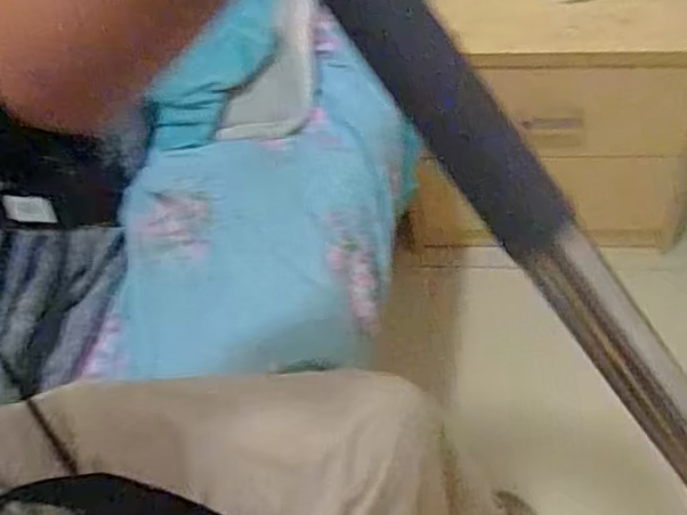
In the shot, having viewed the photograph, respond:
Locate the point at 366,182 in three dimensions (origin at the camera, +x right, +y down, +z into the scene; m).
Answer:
(0.032, -0.095, 0.815)

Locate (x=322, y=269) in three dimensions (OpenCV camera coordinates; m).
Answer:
(-0.019, 0.009, 0.775)

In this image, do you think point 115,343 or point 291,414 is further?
point 115,343

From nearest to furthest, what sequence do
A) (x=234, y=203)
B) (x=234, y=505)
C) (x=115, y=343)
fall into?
(x=234, y=505)
(x=115, y=343)
(x=234, y=203)

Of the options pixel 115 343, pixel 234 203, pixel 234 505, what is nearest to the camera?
pixel 234 505

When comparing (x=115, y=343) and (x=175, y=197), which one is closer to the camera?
(x=115, y=343)

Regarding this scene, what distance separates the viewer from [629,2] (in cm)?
91.1

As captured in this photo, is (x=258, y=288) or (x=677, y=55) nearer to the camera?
(x=258, y=288)

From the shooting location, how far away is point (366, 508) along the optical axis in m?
0.552

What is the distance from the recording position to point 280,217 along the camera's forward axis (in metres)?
0.793

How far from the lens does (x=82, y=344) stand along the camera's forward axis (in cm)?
72.7

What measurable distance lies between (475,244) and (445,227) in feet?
0.369

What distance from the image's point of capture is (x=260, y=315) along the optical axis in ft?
2.489

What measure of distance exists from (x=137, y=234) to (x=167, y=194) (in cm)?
6.2

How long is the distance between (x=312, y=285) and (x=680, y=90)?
61.2 centimetres

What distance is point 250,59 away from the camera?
875 millimetres

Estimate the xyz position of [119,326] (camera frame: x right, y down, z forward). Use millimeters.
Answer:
(-216, 61, 740)

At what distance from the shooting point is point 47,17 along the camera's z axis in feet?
1.008

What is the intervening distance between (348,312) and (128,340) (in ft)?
0.722

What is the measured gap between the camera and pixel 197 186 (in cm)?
83.3

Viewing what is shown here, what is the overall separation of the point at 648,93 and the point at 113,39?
0.838 m

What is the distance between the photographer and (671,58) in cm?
85.3

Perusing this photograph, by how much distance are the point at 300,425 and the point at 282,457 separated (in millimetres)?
25
